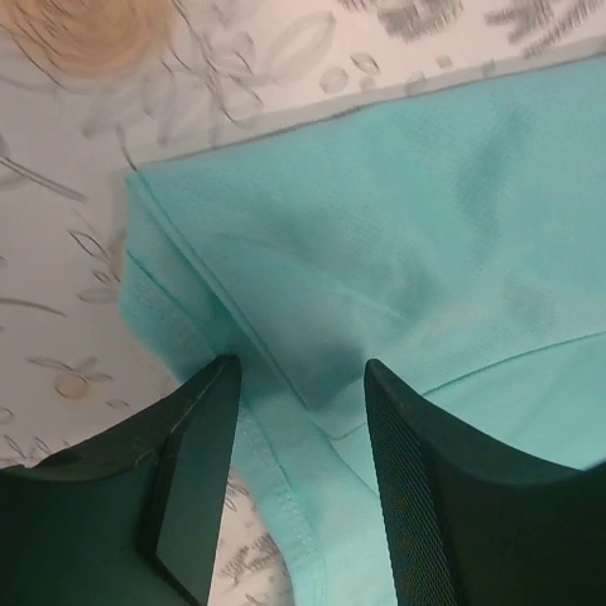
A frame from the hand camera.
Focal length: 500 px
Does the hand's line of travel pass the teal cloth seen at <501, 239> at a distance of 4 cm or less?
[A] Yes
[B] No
B
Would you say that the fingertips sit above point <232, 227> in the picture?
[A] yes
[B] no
B
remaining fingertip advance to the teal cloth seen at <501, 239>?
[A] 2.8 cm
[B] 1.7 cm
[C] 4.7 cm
A
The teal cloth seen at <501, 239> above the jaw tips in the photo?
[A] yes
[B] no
A
